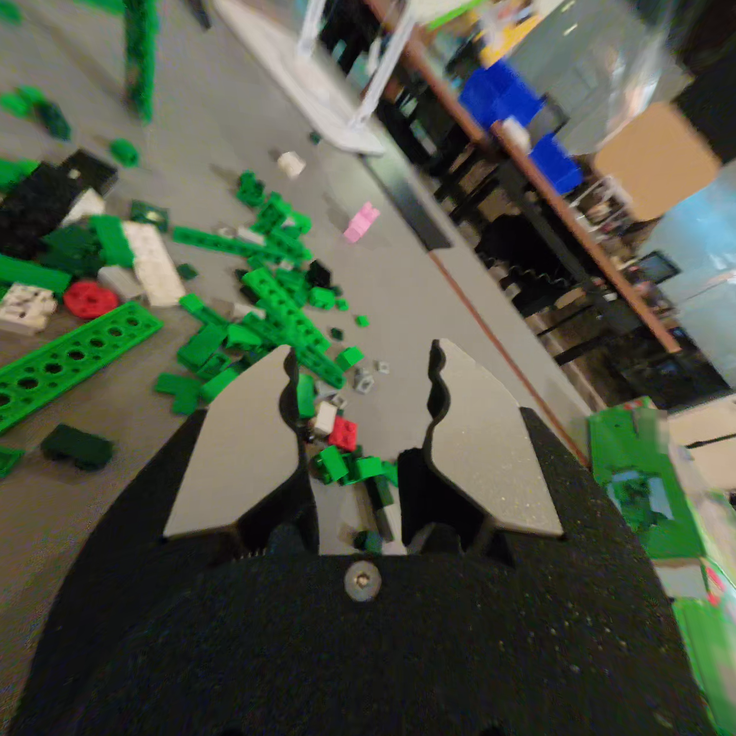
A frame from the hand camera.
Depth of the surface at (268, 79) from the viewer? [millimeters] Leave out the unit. 352
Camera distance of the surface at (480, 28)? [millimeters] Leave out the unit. 292
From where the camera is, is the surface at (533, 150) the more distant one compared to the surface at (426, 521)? yep
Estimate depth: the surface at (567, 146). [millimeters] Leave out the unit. 2998
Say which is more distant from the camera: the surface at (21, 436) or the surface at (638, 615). surface at (21, 436)
